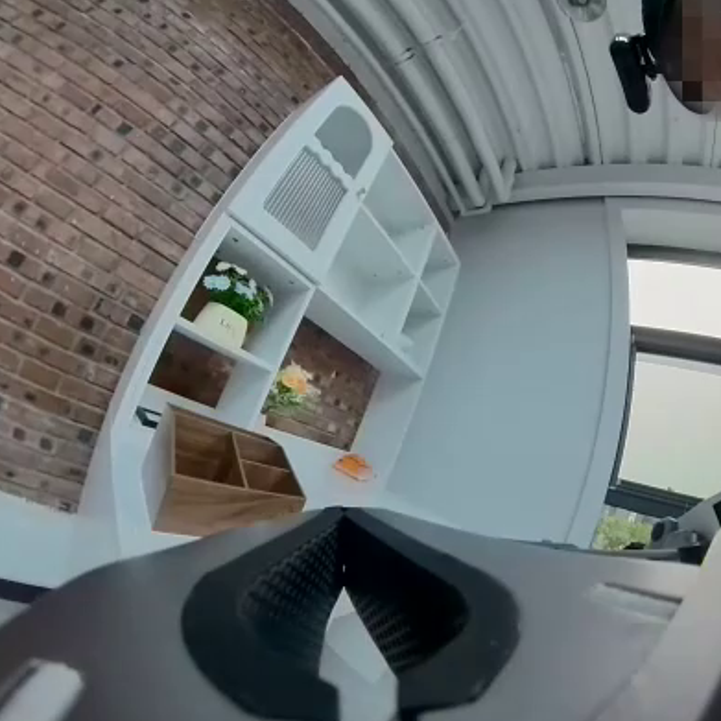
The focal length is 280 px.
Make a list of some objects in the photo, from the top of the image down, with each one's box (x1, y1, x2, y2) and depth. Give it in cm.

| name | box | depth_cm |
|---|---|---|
| white shelf cabinet | [81, 79, 459, 557] | 70.8 |
| potted white flower | [194, 260, 273, 349] | 63.8 |
| orange flower | [278, 365, 310, 396] | 77.5 |
| wooden desk organizer | [142, 406, 306, 537] | 38.3 |
| orange object | [334, 454, 374, 481] | 115.4 |

